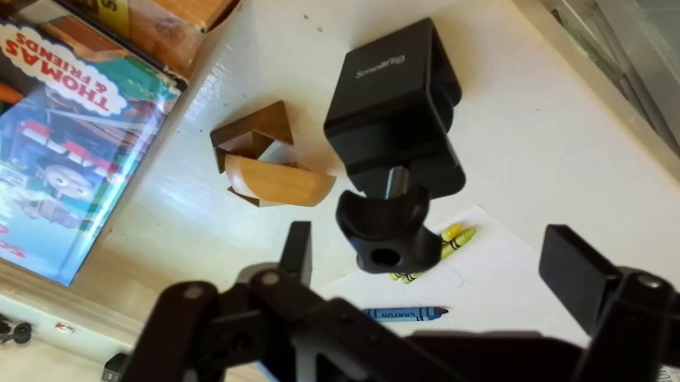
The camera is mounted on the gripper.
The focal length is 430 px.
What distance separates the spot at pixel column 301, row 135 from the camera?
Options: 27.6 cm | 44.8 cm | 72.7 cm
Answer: 27.6 cm
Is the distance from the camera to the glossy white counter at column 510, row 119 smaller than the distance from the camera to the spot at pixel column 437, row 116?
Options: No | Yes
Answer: No
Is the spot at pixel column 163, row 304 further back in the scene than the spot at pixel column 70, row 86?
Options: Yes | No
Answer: No
